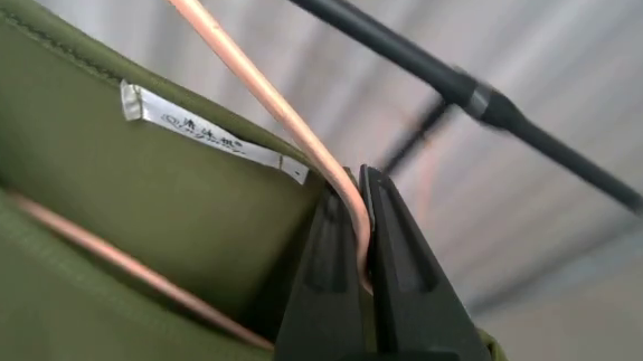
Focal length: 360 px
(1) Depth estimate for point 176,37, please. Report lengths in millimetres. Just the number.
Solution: 1147
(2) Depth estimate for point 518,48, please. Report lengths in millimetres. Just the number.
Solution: 1008
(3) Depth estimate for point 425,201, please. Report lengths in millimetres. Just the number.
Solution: 1396
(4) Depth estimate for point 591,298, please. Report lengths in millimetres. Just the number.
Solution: 1146
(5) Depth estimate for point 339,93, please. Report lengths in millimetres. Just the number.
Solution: 1151
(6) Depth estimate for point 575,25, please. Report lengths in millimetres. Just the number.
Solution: 936
